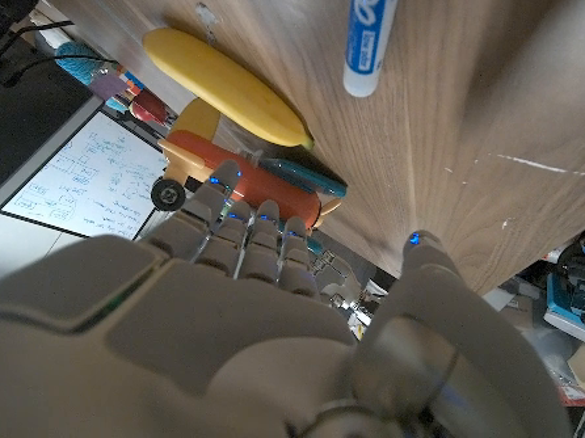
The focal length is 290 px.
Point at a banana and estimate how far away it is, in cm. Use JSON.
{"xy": [203, 70], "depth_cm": 23.8}
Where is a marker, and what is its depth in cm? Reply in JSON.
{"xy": [366, 68], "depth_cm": 12.9}
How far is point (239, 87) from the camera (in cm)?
23.8
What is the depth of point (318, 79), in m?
0.20
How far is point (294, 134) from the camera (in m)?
0.26
